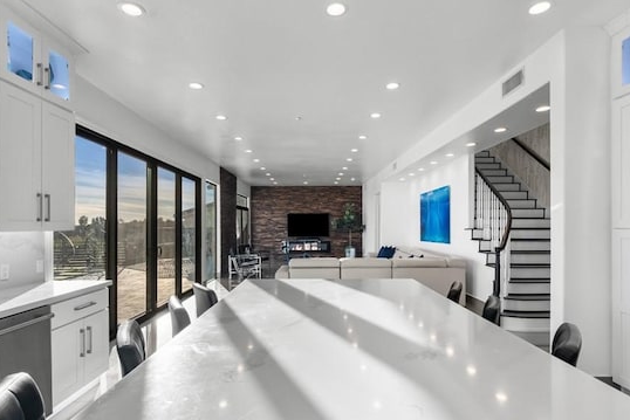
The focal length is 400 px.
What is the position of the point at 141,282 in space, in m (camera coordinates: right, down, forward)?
(-2.38, 0.99, 5.37)

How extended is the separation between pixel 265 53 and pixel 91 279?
290 cm

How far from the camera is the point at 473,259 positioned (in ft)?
22.1

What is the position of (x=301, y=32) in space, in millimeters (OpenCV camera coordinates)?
(-99, -1294, 2918)

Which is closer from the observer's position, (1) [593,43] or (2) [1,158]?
(2) [1,158]

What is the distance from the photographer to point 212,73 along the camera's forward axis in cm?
368

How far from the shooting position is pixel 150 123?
17.7 feet

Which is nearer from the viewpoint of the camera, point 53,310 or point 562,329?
point 562,329

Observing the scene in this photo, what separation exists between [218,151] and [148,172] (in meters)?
1.99

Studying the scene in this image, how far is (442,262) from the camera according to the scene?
627 centimetres

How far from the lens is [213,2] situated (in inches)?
99.9

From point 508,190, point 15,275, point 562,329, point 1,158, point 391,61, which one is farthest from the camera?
point 508,190

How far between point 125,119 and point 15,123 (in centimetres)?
226

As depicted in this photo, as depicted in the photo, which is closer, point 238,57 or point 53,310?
point 53,310

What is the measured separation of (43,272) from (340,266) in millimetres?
3854

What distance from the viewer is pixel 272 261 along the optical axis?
44.6 feet

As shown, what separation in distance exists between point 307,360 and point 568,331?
1184mm

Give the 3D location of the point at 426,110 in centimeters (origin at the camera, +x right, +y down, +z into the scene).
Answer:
(138, -122, 493)

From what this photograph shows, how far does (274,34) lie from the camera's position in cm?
295

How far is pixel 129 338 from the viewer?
1470 mm

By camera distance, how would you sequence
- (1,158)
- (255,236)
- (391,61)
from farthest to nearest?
1. (255,236)
2. (391,61)
3. (1,158)

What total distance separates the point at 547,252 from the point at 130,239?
5.79 m

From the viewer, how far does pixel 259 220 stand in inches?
547
